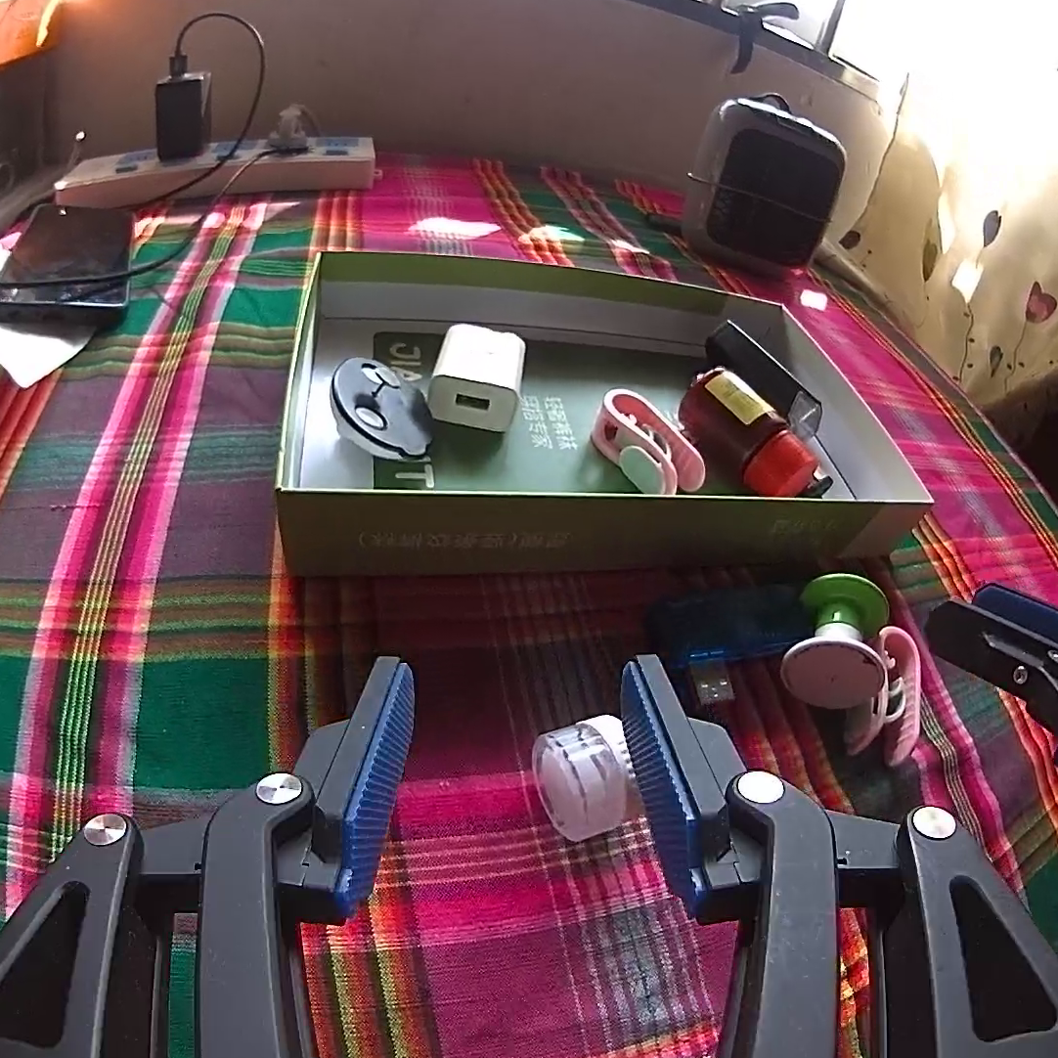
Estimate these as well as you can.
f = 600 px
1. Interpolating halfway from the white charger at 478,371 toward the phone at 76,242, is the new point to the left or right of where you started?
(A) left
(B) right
A
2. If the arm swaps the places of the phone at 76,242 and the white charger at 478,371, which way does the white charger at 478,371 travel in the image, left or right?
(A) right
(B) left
B
